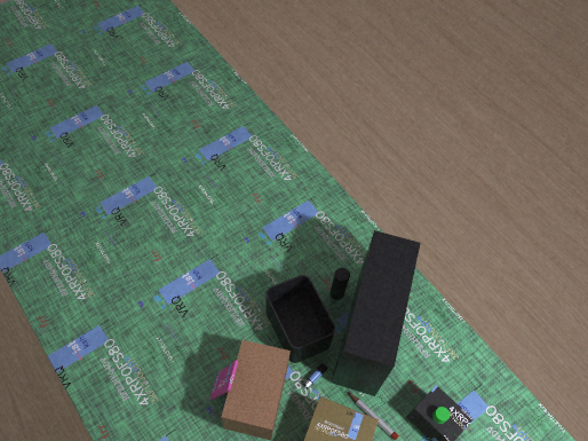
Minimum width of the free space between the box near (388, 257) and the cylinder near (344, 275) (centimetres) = 1.7 cm
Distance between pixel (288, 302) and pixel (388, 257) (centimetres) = 22.4 cm
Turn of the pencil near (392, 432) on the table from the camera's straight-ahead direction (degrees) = 51°
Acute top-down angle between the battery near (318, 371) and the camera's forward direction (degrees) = 38°
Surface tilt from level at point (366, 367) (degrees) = 90°
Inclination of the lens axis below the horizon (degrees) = 58°
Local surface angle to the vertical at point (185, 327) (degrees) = 90°
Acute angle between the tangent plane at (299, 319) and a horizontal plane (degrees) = 0°
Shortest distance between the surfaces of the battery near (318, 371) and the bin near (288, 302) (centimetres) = 1.9 cm
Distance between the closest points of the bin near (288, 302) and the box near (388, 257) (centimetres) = 1.8 cm
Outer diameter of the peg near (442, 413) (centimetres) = 2.2 cm
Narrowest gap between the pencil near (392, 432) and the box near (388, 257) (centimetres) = 0.7 cm
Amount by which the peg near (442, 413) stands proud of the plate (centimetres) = 1.9 cm
